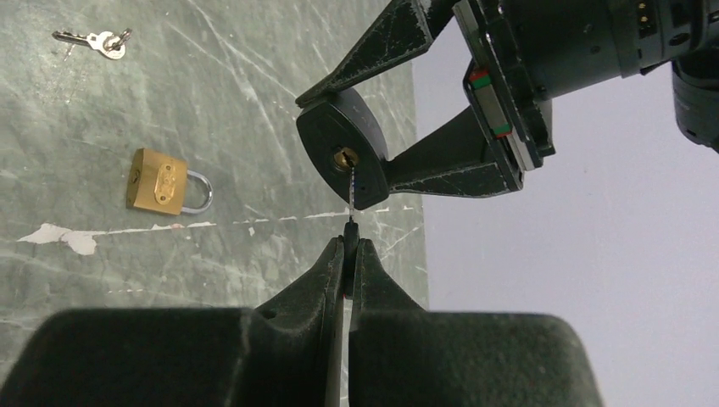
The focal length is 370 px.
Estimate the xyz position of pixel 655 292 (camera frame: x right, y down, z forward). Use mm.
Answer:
(436, 136, 547)

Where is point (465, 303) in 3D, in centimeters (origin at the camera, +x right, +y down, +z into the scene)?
(18.2, 18.6, 67.4)

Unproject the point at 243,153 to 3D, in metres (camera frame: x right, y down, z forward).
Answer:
(-0.103, -0.040, 0.309)

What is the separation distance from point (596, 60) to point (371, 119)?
0.103m

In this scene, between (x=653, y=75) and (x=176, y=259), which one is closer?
(x=176, y=259)

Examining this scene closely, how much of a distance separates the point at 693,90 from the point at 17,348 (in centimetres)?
33.6

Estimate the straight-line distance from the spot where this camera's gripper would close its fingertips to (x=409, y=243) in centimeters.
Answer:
49.3

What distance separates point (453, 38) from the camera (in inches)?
27.08

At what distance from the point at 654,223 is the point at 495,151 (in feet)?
1.778

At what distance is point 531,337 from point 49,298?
0.770ft

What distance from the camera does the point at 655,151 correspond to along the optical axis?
21.50 inches

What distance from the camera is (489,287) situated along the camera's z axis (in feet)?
2.167

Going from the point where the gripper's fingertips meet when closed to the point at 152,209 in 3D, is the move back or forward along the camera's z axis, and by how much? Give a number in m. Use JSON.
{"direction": "forward", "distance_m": 0.075}

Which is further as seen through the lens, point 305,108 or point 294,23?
point 294,23

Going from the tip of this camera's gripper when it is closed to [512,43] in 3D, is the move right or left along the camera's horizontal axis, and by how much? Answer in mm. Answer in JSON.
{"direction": "right", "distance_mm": 64}

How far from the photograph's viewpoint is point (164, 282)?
9.36 inches

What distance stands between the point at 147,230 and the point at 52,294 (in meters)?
0.058

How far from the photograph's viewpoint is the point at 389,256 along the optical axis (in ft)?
1.825

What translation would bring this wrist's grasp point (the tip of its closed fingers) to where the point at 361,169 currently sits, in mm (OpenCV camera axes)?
(4, -34, 30)

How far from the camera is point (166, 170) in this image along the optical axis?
9.15 inches

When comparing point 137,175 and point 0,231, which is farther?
point 137,175

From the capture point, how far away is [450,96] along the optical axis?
0.691 meters

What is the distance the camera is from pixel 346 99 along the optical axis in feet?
0.576

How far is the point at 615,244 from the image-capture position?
0.572 meters

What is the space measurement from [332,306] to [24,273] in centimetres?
18.5

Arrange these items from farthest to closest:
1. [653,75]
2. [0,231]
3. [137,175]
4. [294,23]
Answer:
[653,75] > [294,23] > [137,175] > [0,231]

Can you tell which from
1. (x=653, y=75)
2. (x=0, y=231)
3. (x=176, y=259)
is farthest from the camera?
(x=653, y=75)
